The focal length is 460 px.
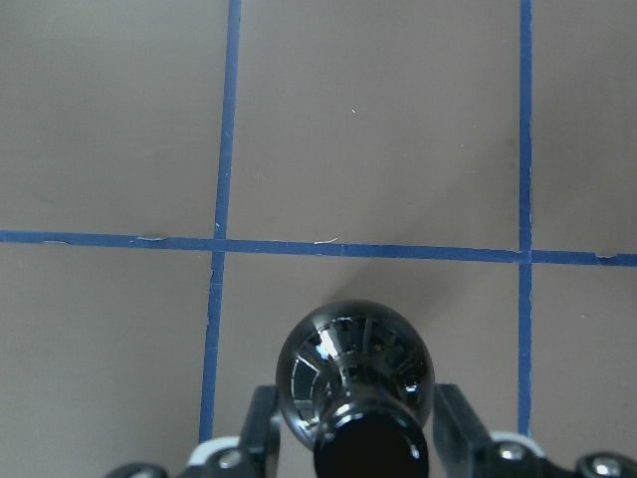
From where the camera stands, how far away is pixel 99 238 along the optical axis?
1.216ft

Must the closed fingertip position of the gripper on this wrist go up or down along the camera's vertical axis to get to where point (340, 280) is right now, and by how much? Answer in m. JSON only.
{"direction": "up", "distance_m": 0.025}

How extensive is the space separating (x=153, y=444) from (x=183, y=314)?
0.101 meters

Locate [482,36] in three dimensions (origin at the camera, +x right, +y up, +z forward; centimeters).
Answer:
(13.0, 16.5, 37.9)

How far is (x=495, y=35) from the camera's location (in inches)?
14.91

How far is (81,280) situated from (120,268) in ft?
0.110

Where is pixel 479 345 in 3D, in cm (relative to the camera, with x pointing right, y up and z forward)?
(11.9, -8.4, 35.3)

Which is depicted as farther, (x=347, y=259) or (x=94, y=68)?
(x=94, y=68)

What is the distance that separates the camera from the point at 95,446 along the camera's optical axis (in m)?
0.354

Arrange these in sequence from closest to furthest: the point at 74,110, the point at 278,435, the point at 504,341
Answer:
1. the point at 278,435
2. the point at 504,341
3. the point at 74,110

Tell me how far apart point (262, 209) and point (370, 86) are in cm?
13.5

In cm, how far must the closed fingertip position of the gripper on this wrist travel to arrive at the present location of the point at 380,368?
2.3

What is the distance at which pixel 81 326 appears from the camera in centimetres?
36.4

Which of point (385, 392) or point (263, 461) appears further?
point (385, 392)

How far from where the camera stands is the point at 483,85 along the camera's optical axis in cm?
37.5

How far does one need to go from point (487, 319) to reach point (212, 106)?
27.8 centimetres

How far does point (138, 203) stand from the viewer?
0.373 metres

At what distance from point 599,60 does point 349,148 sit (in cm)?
21.7

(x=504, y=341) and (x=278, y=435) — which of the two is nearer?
(x=278, y=435)

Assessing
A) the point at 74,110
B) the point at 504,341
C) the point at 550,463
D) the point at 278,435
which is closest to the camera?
the point at 550,463

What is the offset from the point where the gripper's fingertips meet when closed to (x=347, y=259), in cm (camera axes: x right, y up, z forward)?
(0.8, 4.2, 20.3)

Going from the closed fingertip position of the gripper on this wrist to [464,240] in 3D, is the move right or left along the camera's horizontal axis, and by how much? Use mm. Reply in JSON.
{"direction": "right", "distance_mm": 99}

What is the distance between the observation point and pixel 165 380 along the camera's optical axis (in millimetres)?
357

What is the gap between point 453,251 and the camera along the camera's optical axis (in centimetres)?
36.1

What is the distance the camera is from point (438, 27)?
38.1cm

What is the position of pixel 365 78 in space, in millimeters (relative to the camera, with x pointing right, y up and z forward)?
(34, 130, 378)

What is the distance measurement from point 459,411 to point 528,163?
0.934ft
